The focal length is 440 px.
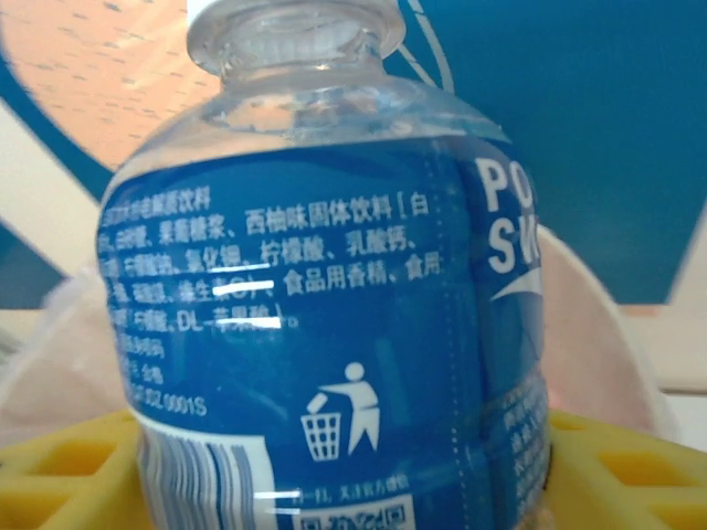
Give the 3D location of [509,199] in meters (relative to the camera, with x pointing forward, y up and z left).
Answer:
(0.065, 0.010, -0.024)

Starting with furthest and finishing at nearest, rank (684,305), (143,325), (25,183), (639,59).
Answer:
(25,183)
(684,305)
(639,59)
(143,325)

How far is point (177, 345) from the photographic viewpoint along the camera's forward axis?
5.8 centimetres

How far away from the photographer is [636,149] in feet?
0.730

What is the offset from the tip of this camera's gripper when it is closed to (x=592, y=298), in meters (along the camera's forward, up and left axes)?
(0.053, 0.022, -0.081)

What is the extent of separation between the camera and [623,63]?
193 mm

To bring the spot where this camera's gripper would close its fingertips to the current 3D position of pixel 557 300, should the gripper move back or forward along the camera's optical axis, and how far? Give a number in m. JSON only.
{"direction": "forward", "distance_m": 0.074}

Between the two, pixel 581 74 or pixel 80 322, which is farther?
pixel 80 322

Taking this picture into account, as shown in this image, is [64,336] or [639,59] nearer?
[639,59]

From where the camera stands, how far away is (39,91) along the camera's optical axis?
10.64 inches

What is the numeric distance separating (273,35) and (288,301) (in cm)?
4.8

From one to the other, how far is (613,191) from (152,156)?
25.5 centimetres

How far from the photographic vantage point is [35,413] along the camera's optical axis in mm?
204

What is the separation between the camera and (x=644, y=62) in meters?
0.191

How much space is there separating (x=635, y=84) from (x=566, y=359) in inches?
5.20

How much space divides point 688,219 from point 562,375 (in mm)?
146

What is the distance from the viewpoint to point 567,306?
162 mm

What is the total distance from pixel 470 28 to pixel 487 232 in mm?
171

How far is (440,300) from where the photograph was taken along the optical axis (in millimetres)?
58

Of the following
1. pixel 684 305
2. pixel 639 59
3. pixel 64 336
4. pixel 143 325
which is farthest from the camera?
pixel 684 305

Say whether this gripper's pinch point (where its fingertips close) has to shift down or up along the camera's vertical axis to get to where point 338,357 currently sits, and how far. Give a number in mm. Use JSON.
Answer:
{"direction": "up", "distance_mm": 22}

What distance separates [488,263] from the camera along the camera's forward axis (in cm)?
6.2

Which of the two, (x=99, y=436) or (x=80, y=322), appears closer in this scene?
(x=99, y=436)

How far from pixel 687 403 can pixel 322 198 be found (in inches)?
17.95

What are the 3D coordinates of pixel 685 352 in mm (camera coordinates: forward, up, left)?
(344, -70, -267)

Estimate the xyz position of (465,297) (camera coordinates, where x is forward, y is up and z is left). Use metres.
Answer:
(0.060, -0.004, -0.016)

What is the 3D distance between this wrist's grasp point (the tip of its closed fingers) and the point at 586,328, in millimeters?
101
